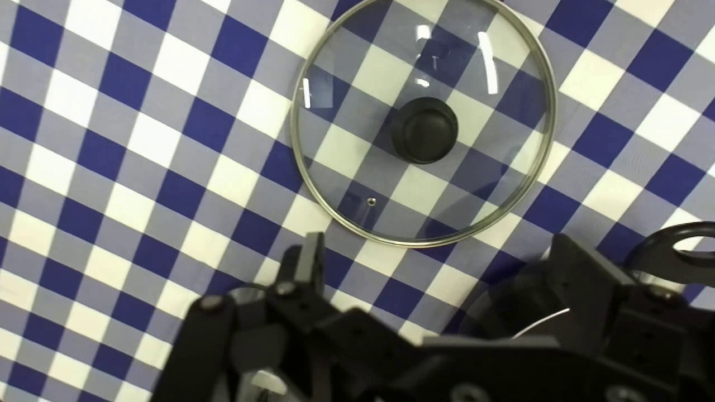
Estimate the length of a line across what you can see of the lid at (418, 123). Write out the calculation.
True size ~ 25.9 cm
Edges: (291, 123), (553, 123)
Apparent size = 553 - 291 = 262 px
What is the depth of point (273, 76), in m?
0.402
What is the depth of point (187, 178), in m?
0.436
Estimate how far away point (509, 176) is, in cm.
42.3
